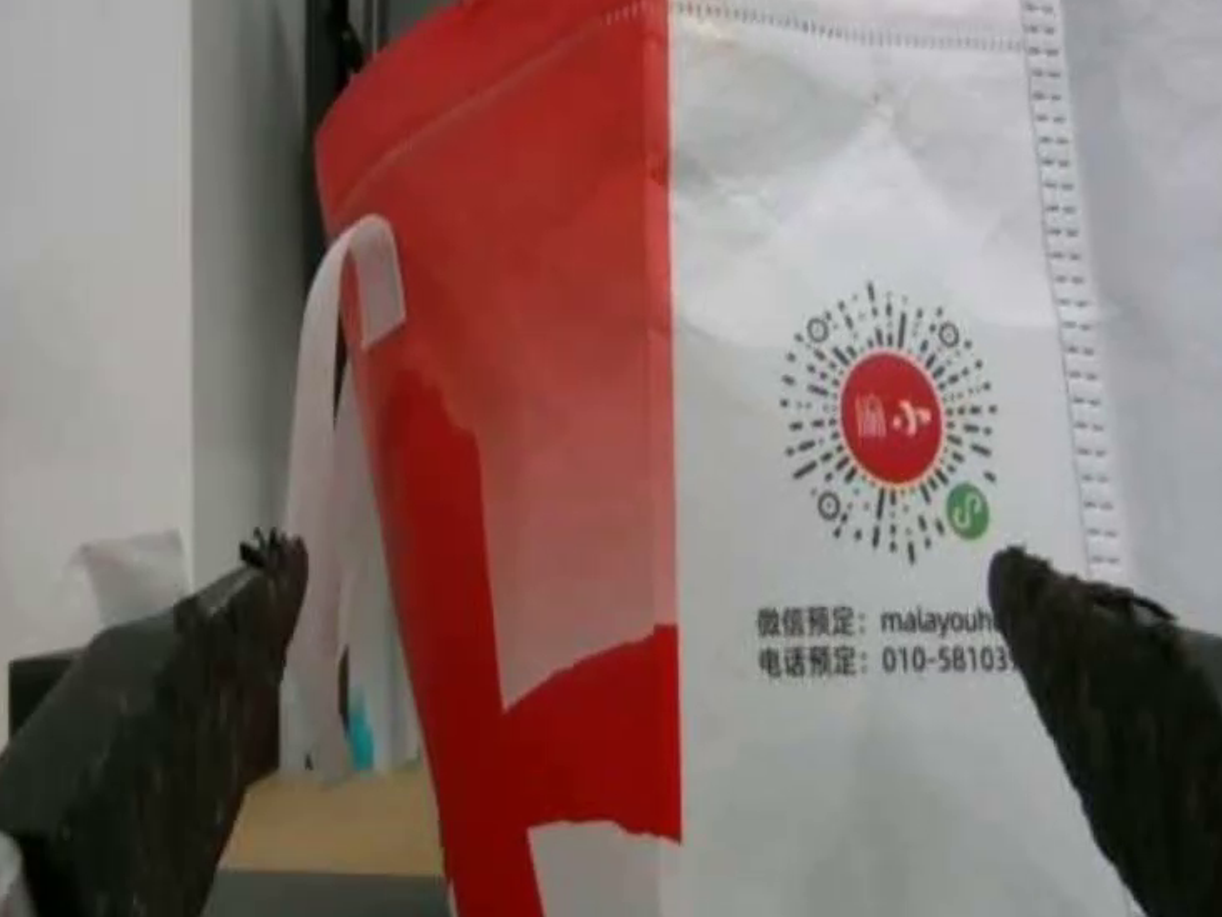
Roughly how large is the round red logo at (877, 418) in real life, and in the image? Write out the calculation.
Physical span ≈ 2.2 cm
Endpoints: (841, 418), (942, 418)
Span in the image = 942 - 841 = 101 px
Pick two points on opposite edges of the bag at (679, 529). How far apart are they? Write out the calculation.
Physical span ≈ 20.2 cm
Endpoints: (308, 532), (1121, 527)
Span in the image = √((1121 - 308)² + (532 - 527)²) = 813 px
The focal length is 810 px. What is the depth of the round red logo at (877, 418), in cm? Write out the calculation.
Distance from the camera = focal length · physical span / span in the image = 810 · 2.2 / 101 = 17.6 cm
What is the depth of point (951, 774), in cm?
16.4
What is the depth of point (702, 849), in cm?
16.6
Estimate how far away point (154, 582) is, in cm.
74.3
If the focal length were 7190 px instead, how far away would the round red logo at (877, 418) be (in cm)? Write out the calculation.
Distance from the camera = focal length · physical span / span in the image = 7190 · 2.2 / 101 = 156.6 cm
